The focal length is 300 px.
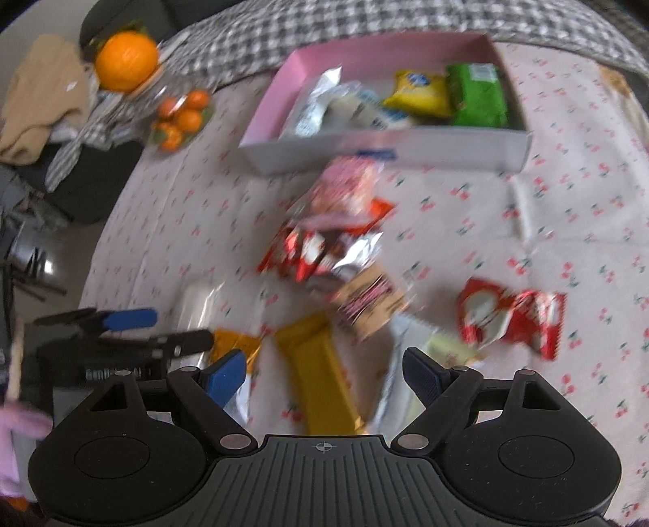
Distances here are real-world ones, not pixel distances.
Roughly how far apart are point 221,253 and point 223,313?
61mm

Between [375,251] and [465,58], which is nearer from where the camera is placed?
[375,251]

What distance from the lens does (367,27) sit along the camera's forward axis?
0.291 meters

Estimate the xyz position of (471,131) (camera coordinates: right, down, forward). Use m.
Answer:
(0.104, -0.106, 0.179)

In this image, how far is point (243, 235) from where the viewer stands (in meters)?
0.274

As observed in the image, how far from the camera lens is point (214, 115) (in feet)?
1.301

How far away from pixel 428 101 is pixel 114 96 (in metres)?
0.894

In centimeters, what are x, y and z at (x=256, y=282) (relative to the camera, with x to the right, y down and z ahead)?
(-5.8, 0.2, 24.9)

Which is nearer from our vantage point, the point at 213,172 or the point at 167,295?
the point at 167,295

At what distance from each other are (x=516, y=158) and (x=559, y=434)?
21.2cm

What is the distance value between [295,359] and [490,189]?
0.194m

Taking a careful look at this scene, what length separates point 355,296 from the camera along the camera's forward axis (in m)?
0.180

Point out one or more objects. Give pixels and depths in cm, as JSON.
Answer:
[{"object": "pink wafer pack", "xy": [348, 182], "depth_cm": 19.0}, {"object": "gold bar", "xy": [312, 357], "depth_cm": 19.4}, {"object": "large orange", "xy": [125, 61], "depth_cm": 24.9}, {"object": "pink-lined white box", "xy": [385, 142], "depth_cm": 21.3}, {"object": "green packet", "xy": [479, 95], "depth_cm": 18.8}]

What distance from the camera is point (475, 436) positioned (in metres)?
0.054

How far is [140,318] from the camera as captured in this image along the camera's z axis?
24.6 cm

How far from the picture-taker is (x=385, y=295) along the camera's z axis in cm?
18.0

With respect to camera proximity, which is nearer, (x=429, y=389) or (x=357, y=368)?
(x=429, y=389)

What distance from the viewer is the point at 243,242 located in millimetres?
271
